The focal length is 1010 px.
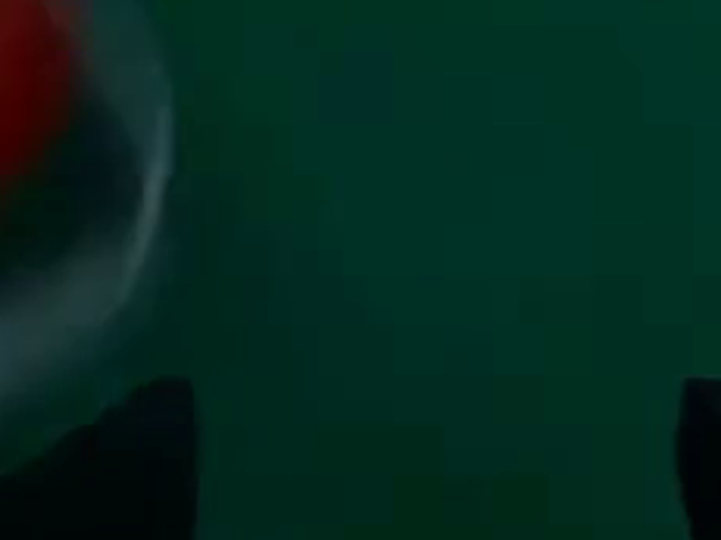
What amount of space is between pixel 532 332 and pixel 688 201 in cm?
4.4

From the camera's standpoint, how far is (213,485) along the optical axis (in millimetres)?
207

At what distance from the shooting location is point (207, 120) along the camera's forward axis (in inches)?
8.55

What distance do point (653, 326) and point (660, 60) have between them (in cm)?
5.8

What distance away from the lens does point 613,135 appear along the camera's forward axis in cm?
21.9

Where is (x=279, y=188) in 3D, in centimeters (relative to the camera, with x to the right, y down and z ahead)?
(-1.7, -1.7, 21.6)

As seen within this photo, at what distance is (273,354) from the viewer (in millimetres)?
211

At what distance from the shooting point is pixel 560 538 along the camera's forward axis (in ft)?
0.679

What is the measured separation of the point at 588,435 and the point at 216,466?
77mm

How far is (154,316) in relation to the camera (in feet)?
0.691

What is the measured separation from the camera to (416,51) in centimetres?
22.0

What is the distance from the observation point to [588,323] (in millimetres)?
213

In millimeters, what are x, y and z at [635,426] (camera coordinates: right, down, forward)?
(57, 32, 211)

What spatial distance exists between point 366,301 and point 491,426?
0.036 m

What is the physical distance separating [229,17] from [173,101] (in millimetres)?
23

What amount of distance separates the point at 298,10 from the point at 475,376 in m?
0.088

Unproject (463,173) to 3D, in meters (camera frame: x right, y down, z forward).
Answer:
(0.022, -0.021, 0.217)

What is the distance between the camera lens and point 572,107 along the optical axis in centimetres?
22.0
